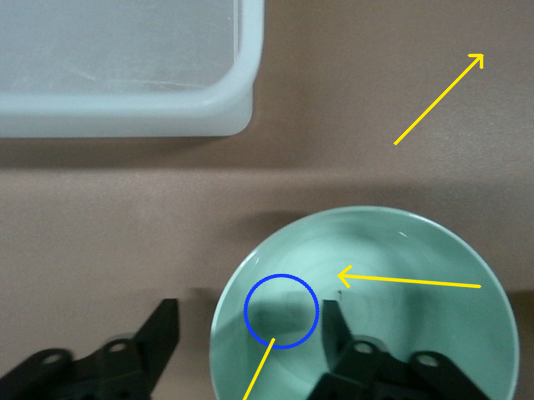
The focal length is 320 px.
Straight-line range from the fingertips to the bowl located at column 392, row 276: 0.078 m.
